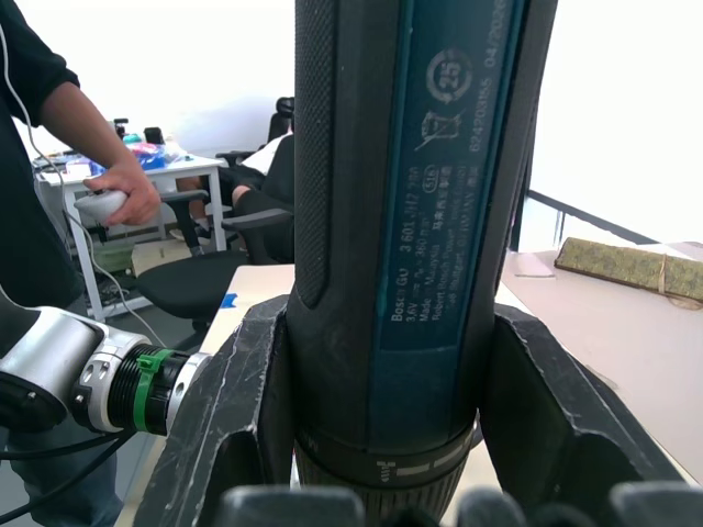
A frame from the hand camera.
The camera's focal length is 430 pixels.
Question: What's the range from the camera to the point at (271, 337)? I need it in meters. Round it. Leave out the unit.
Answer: 0.07

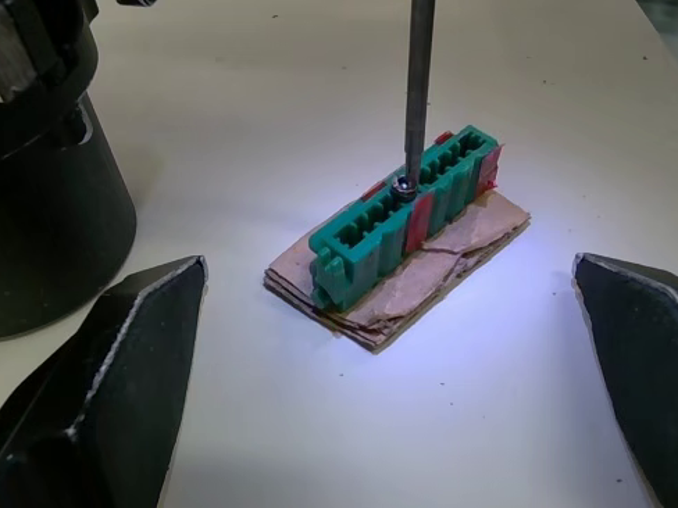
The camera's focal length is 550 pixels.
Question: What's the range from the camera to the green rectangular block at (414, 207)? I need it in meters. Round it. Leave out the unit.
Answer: 0.10

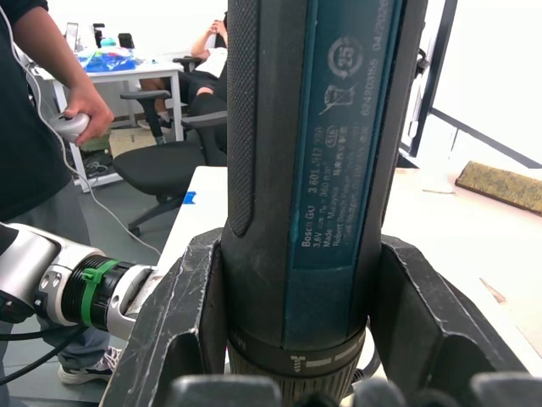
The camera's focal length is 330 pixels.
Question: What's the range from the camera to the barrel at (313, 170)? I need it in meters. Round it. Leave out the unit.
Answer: 0.06

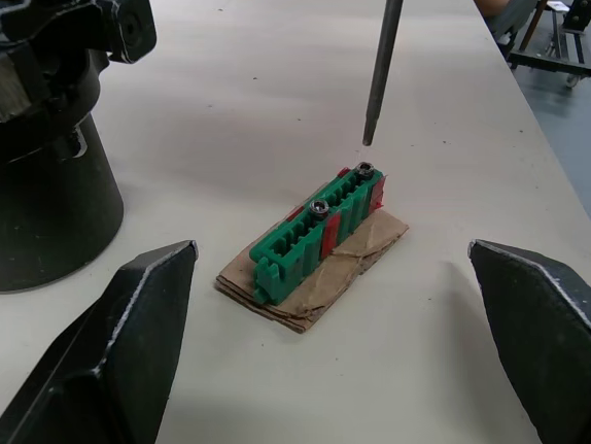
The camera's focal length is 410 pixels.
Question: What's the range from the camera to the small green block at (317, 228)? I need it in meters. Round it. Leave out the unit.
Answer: 0.10

